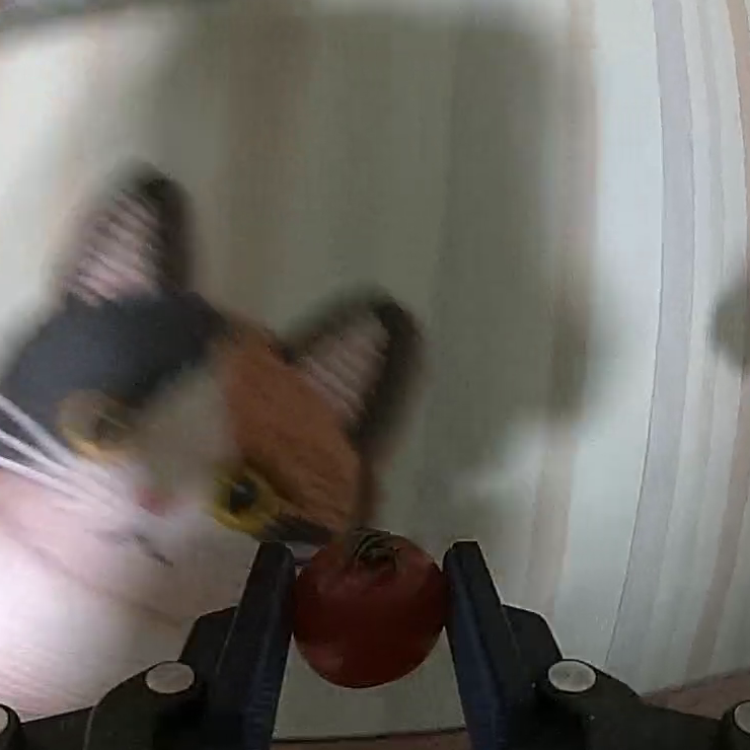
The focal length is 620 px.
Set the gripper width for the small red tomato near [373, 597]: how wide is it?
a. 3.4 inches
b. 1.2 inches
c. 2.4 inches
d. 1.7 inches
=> b
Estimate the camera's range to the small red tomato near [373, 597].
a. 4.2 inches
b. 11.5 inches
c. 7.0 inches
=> a
